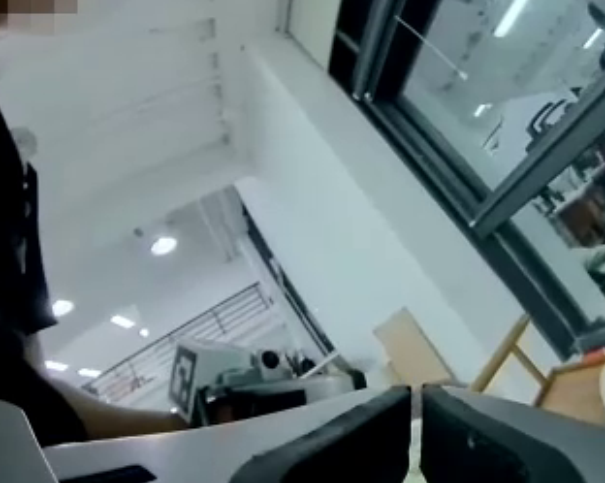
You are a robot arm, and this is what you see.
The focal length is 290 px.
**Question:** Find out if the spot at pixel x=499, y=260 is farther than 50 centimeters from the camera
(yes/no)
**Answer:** yes

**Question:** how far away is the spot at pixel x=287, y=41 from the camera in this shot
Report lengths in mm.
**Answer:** 1498 millimeters

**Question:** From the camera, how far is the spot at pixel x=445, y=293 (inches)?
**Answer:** 35 inches

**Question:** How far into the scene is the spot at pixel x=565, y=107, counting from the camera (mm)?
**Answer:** 513 millimeters

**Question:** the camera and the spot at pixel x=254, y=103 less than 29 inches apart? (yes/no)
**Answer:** no

